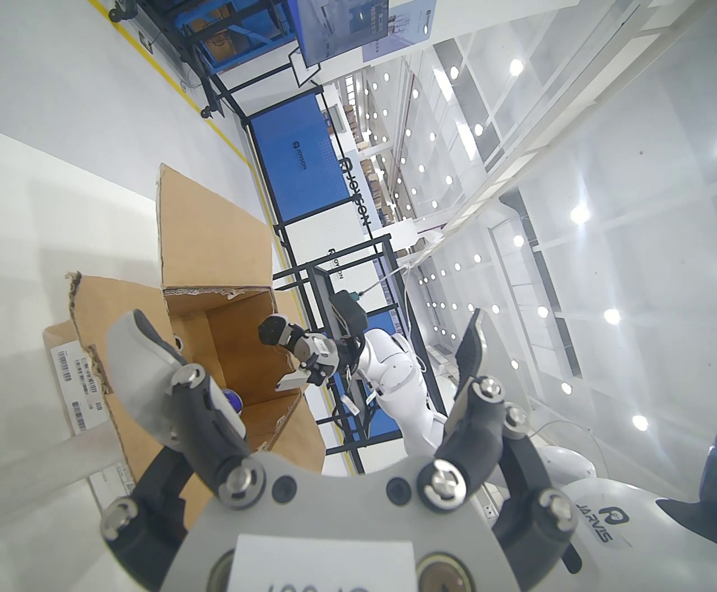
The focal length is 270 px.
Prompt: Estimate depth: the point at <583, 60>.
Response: It's roughly 295.0cm from the lens.

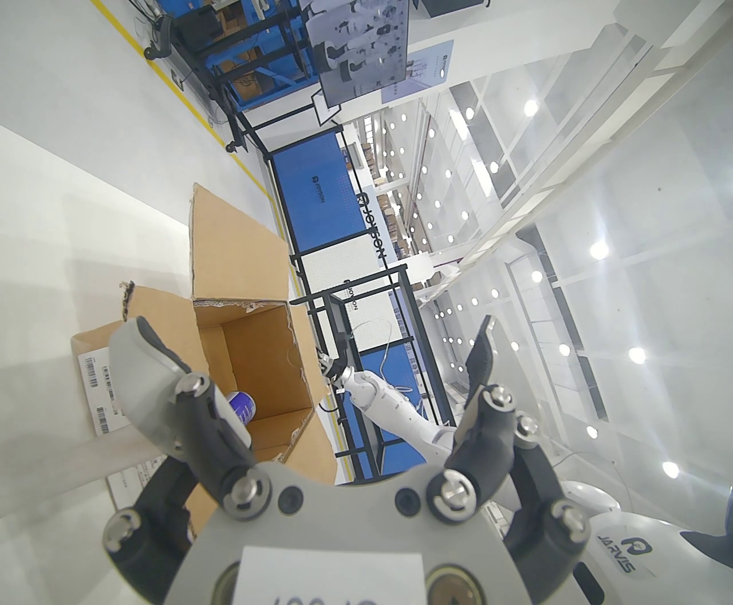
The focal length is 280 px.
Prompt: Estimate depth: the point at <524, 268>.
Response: It's roughly 495.9cm from the lens.

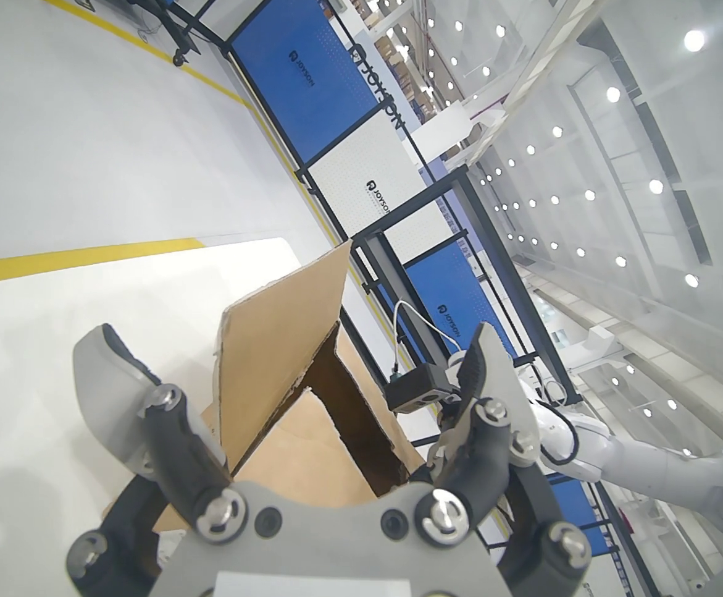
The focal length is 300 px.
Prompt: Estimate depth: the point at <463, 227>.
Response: It's roughly 298.5cm from the lens.

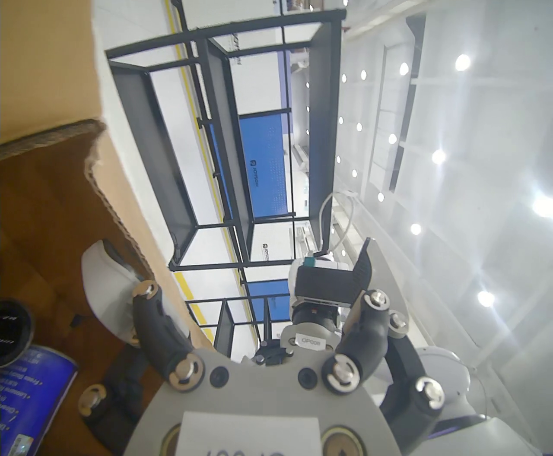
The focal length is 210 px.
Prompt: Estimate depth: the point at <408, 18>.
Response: It's roughly 328.0cm from the lens.

